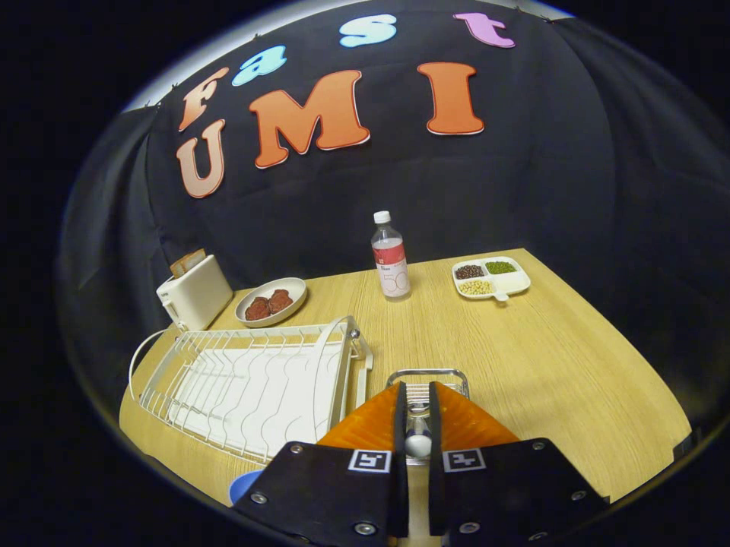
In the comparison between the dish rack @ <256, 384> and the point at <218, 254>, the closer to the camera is the dish rack @ <256, 384>.
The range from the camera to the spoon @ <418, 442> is 80 mm.
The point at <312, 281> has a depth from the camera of 645 mm.
